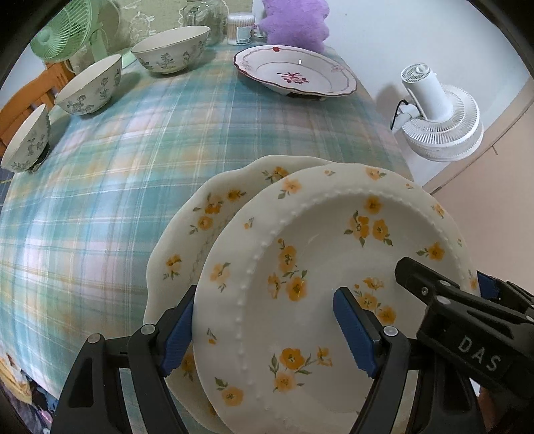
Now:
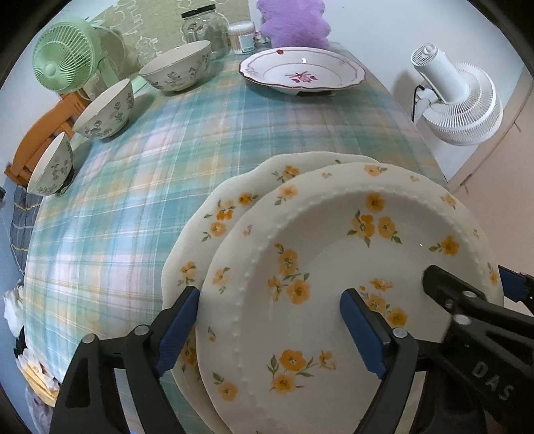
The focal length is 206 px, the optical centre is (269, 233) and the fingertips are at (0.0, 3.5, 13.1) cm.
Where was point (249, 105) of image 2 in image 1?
[239, 99]
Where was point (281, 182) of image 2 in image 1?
[270, 181]
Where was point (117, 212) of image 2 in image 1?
[92, 196]
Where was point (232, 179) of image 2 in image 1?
[223, 174]
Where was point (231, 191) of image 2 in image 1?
[221, 186]
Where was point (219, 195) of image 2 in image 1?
[209, 188]
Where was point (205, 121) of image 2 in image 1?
[192, 109]
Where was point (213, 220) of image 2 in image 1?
[201, 213]
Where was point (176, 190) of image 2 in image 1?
[158, 178]
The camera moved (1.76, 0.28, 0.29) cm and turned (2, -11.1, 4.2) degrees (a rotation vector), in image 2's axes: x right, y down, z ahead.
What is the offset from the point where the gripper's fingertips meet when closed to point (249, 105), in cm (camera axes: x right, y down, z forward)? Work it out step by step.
Match in image 1: (239, 99)
Lens distortion: too large to triangulate
Depth ≈ 22.2 cm
Right of the camera ≈ -2.4 cm
Down from the camera ≈ -16.0 cm
From the fingertips = (right, down, depth) - fingertips = (-2.4, -16.0, 22.2) - (0.0, 3.5, 13.1) = (-2.4, -19.5, 9.1) cm
Between the fingers? no
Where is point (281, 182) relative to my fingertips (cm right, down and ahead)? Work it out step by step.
Match in image 1: (270, 181)
Lens distortion: small
With the camera's turn undone = (270, 181) rotated by (-2, 11.1, -4.2) degrees = (307, 186)
Shift in x = 307 - 281 = 26 px
Pixels from centre = 307 - 269 = 38 px
Depth = (focal length × move right - pixels from centre × move ahead) / shift = (206 × 1.76 - 38 × 0.29) / 26 = (362.56 - 11.02) / 26 = 351.54 / 26 = 13.5 cm
Right of the camera = (x - centre x) × depth / focal length = (281 - 269) × 13.5 / 206 = 0.8 cm
Down from the camera = (y - centre y) × depth / focal length = (182 - 233) × 13.5 / 206 = -3.3 cm
From the fingertips = (right, down, depth) - fingertips = (0.8, -3.3, 13.5) - (0.0, 3.5, 13.1) = (0.8, -6.8, 0.4) cm
Between the fingers? no
